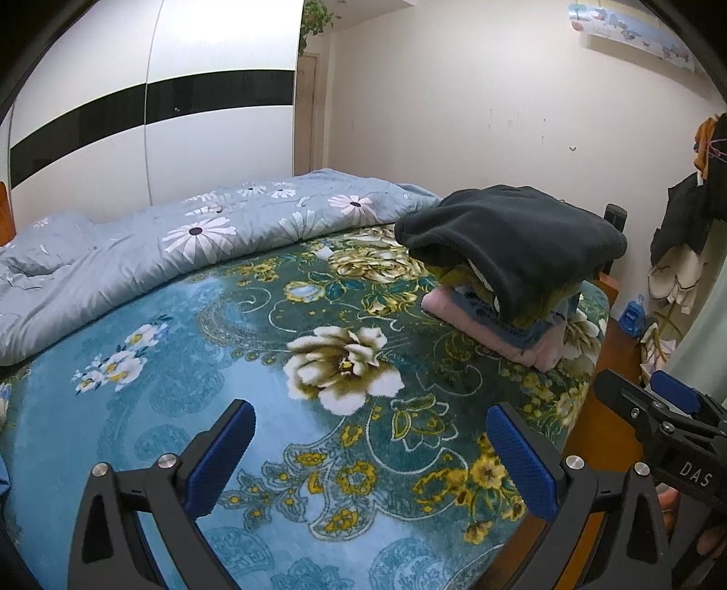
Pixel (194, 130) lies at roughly 117.0 cm from the camera.
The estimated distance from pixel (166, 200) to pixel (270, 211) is 123.8 cm.
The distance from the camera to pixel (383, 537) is 19.1 cm.
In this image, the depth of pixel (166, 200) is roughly 128.3 cm.
